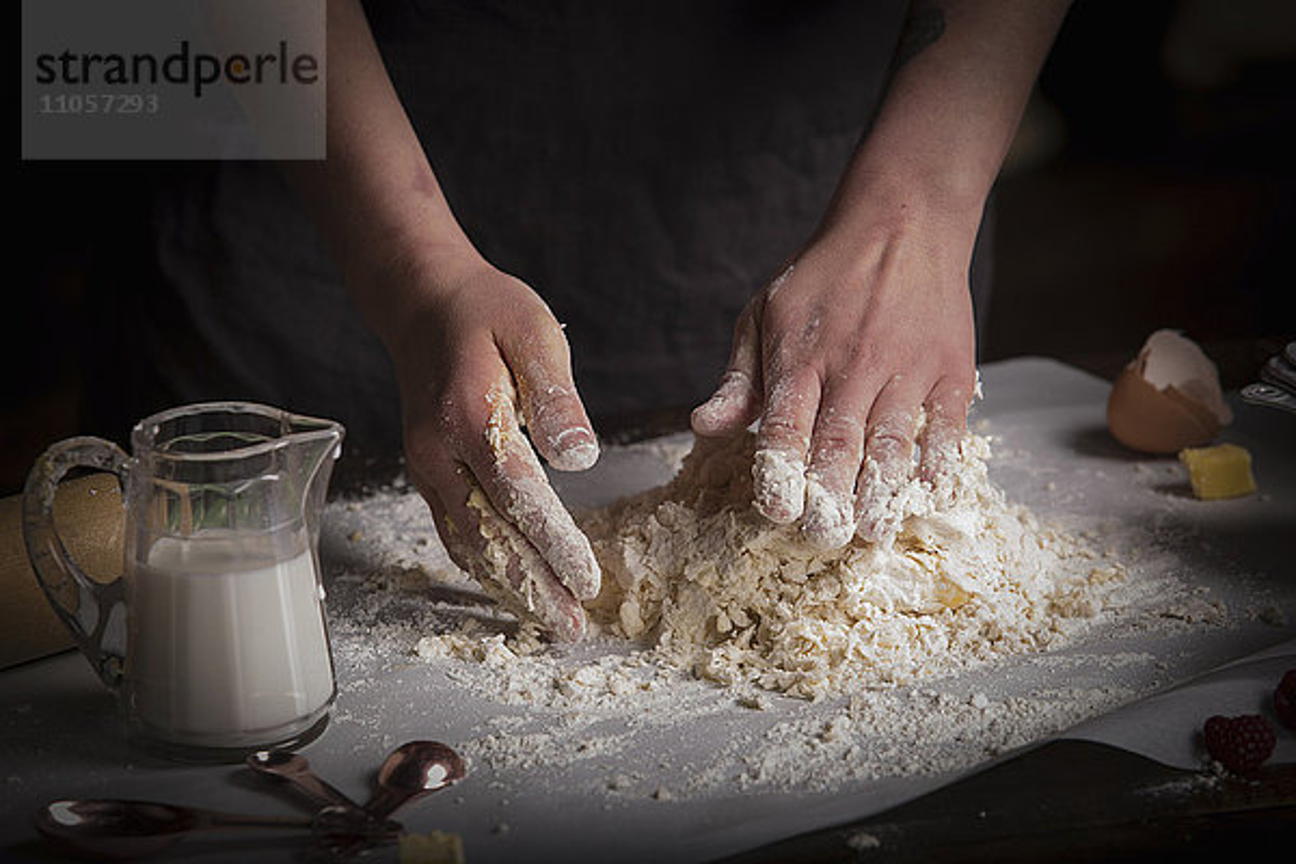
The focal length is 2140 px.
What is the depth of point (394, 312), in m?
0.92
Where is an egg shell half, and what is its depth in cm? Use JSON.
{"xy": [1158, 415], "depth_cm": 104.2}
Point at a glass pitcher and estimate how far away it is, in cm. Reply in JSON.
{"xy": [204, 575], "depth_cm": 73.2}
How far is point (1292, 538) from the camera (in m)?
0.95
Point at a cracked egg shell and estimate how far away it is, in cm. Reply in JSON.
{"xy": [1167, 398], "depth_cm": 104.2}
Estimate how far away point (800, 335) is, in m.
0.88
